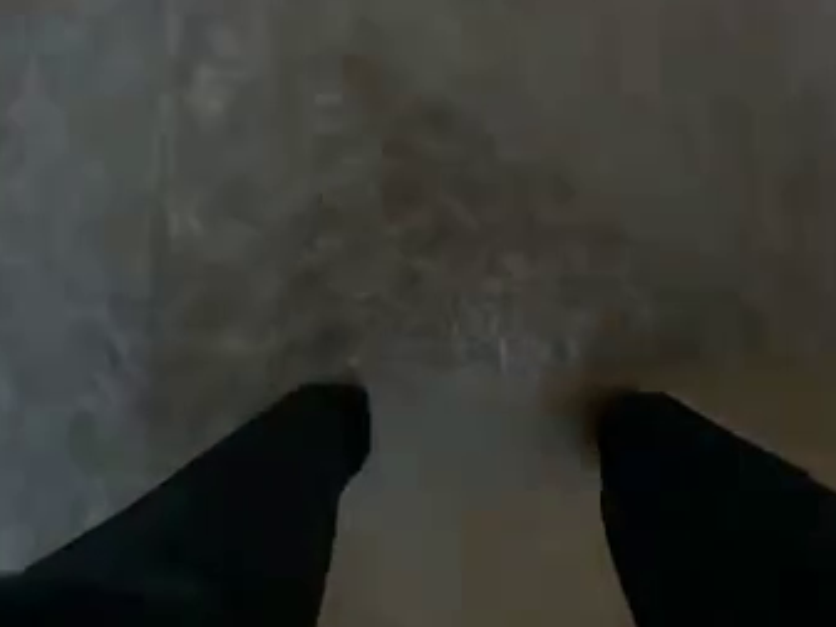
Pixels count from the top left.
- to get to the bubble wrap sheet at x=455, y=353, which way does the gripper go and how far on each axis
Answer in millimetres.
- 2 millimetres left, 11 millimetres up, 6 millimetres back
